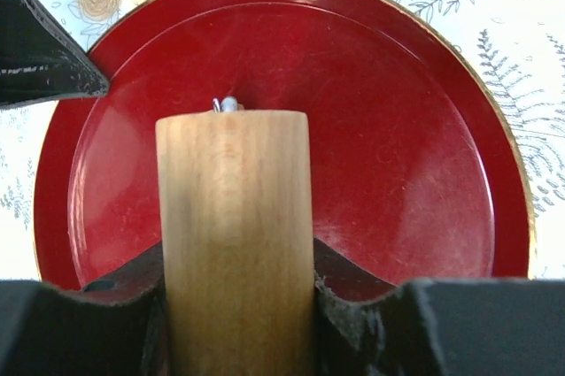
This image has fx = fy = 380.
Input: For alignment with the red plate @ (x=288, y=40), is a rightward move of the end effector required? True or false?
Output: true
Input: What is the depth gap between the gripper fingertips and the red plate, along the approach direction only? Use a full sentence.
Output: Depth-wise, along the approach, the red plate lies in front of the fingers by 12.7 cm.
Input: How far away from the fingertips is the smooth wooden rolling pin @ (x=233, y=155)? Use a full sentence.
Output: From the fingertips, the distance to the smooth wooden rolling pin @ (x=233, y=155) comes to 7.3 cm.
